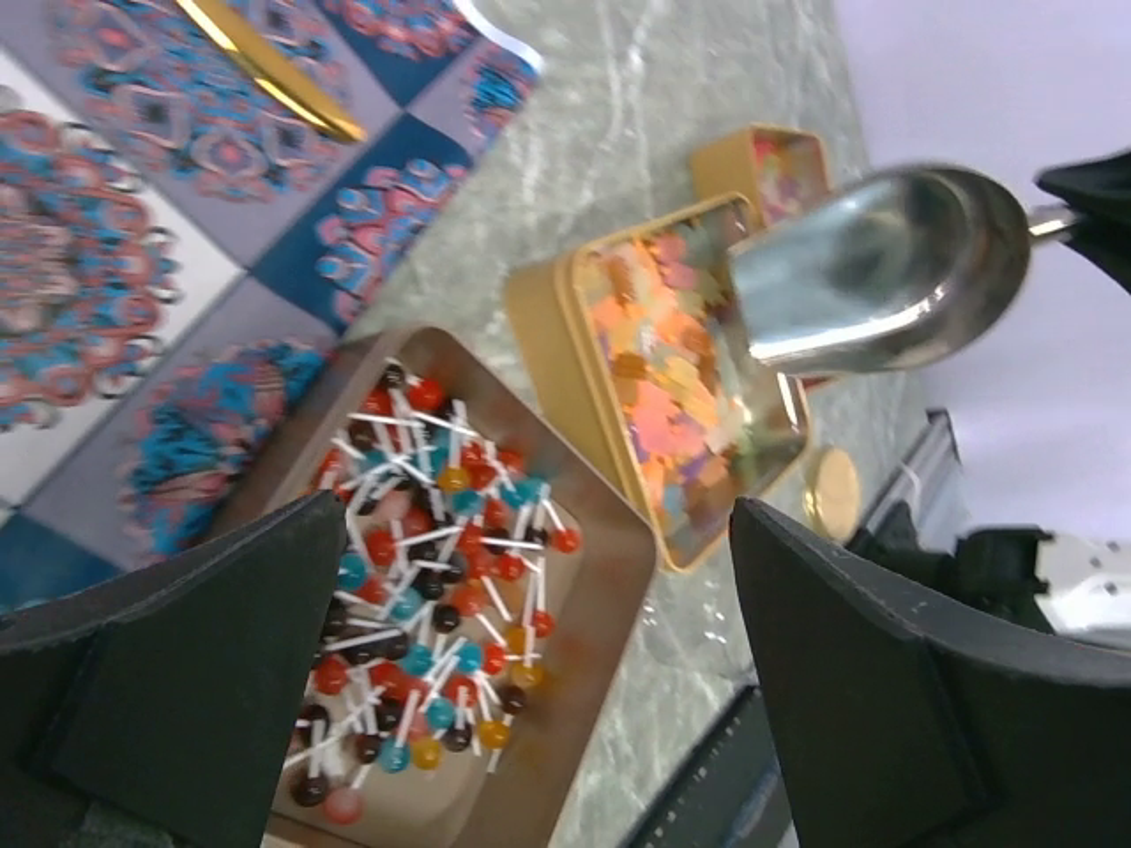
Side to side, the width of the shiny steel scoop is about 10.6cm.
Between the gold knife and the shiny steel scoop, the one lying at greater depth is the shiny steel scoop.
